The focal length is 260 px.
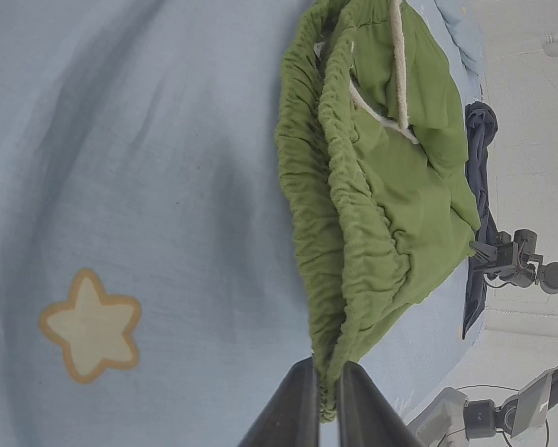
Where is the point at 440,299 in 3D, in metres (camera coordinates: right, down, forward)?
(0.242, 0.117, 0.327)

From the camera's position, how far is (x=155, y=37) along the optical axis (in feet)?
0.288

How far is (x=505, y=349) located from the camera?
58.2 centimetres

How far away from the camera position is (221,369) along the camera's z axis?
0.105 m

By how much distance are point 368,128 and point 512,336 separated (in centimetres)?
98.7

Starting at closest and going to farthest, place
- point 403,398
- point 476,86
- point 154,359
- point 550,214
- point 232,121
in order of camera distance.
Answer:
point 154,359, point 232,121, point 403,398, point 550,214, point 476,86

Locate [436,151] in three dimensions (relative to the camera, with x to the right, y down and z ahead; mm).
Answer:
(155, -74, 219)

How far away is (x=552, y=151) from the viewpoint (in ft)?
2.008

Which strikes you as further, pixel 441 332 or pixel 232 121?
pixel 441 332

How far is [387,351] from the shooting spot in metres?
0.206

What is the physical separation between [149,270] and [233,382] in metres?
0.065

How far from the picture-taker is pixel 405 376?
0.238 meters

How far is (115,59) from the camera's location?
7.9 centimetres

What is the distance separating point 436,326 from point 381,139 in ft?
1.021

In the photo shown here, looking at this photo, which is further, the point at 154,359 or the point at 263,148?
the point at 263,148

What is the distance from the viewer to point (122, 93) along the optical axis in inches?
3.26

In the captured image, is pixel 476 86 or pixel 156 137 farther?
pixel 476 86

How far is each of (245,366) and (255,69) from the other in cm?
14.7

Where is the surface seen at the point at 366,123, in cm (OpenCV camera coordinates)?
(5.4, -6.4, 14.9)

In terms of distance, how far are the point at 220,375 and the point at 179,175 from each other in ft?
0.284

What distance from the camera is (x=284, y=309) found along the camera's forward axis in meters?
0.130

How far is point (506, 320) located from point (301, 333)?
978 millimetres

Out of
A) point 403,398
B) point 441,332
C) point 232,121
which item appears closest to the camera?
point 232,121
